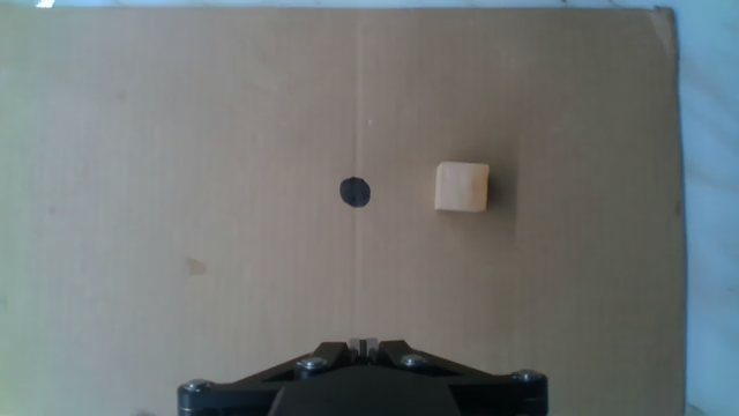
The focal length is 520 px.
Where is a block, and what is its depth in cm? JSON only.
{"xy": [460, 177], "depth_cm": 33.1}
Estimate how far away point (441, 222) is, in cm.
35.5
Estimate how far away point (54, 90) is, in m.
0.360
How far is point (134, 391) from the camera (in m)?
0.347
